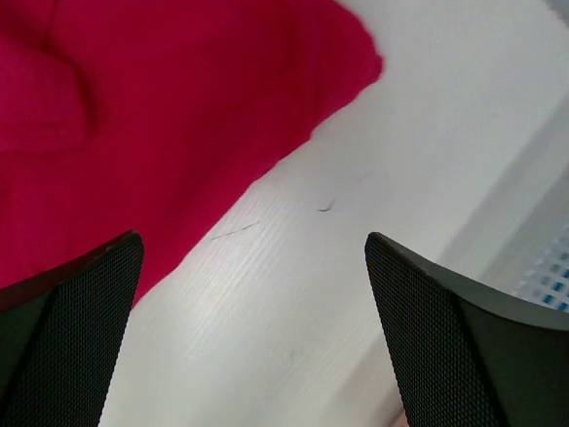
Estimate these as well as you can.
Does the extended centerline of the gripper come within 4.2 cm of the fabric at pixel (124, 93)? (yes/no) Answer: no
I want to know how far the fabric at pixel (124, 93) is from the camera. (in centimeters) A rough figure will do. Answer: It's about 23 cm away.
